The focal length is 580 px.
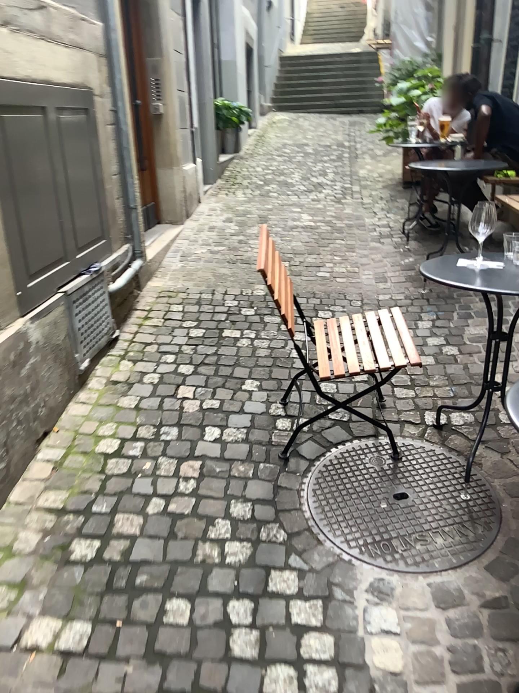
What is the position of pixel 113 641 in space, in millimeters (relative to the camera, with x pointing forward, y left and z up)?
(1591, 401, -836)

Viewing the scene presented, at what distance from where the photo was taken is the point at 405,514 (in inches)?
80.0

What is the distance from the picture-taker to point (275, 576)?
5.91ft

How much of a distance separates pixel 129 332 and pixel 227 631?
6.42ft

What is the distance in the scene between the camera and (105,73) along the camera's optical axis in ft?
10.6

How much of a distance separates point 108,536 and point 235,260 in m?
2.72

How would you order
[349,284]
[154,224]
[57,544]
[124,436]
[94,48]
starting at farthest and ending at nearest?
[154,224] > [349,284] > [94,48] > [124,436] > [57,544]

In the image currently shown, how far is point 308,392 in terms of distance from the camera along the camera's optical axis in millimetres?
2678

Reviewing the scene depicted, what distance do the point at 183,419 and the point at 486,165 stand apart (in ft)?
9.89

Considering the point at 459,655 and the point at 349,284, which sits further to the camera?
the point at 349,284

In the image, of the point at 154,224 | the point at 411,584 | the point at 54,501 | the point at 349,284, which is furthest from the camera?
the point at 154,224

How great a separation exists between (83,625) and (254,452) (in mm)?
932

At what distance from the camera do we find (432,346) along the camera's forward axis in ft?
9.96

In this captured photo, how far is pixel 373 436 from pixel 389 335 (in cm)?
46

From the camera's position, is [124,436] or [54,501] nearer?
[54,501]

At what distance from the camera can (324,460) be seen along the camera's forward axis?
231 cm

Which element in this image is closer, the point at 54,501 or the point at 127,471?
the point at 54,501

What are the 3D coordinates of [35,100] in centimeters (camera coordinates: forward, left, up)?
(240, 93, 99)

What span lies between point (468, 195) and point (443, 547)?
3229 millimetres

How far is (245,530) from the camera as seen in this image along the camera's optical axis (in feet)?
6.51

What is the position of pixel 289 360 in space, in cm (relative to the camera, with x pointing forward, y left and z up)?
(299, -16, -11)

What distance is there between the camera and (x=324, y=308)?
3.64 meters

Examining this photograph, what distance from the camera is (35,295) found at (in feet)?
7.78
